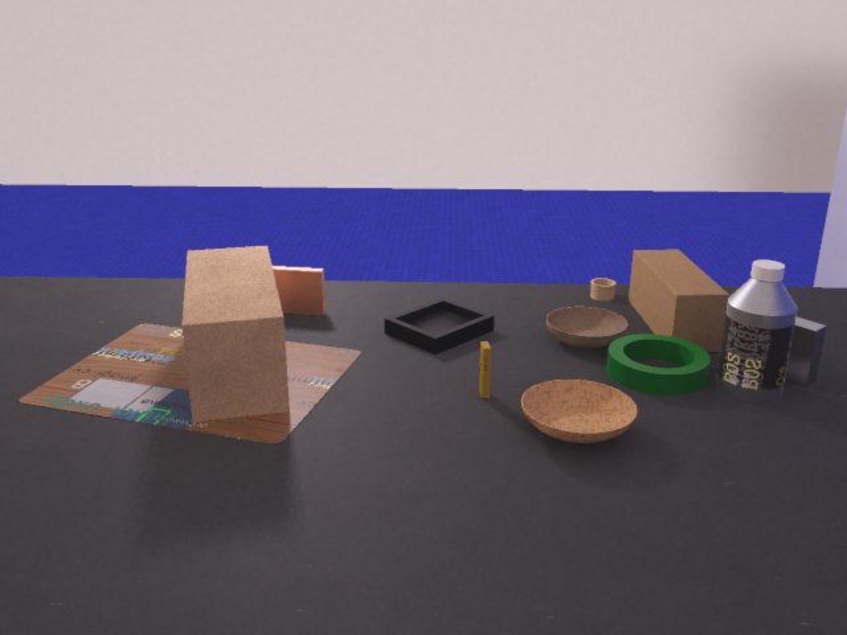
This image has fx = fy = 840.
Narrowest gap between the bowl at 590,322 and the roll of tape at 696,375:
0.8 cm
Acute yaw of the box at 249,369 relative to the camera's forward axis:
14°
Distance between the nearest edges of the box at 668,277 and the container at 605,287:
1.9 cm
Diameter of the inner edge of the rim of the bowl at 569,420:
10.6 cm
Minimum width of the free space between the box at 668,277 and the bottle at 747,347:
5.9 cm
